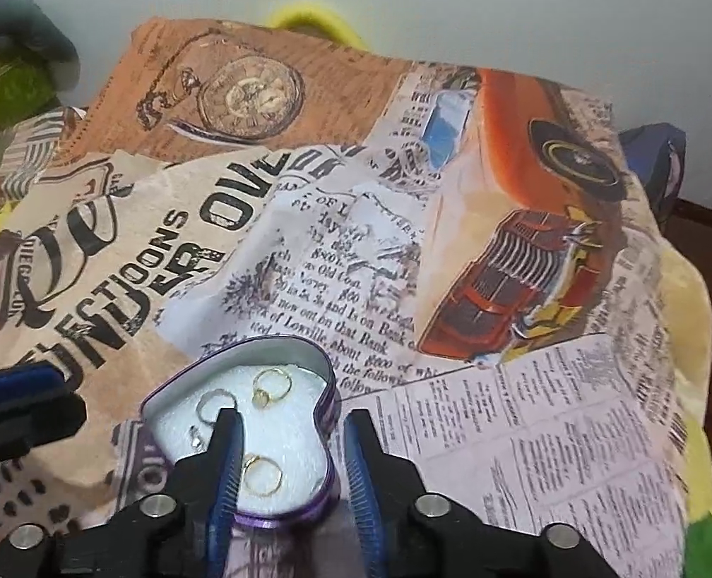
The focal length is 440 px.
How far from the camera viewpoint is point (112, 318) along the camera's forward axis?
239 millimetres

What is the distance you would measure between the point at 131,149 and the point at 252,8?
3.235 ft

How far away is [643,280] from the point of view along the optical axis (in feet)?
1.063

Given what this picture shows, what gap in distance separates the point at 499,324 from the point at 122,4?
1550mm

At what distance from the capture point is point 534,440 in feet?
0.700

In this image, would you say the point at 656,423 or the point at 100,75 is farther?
the point at 100,75

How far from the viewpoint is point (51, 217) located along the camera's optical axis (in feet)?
1.384

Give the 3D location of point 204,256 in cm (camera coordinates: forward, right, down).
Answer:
(29.7, -10.7, -2.4)

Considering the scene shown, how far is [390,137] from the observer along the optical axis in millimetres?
494

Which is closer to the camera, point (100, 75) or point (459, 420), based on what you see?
point (459, 420)

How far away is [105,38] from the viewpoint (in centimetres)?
118.7

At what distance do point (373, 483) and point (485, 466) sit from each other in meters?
0.142

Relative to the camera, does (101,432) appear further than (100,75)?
No

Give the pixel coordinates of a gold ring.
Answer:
(265,475)

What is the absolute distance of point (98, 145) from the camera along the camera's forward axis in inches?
18.42

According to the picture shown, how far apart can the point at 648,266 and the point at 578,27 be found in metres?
1.101

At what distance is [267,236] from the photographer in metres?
0.286

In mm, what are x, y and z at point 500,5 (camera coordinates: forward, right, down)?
(1031, 453, -821)
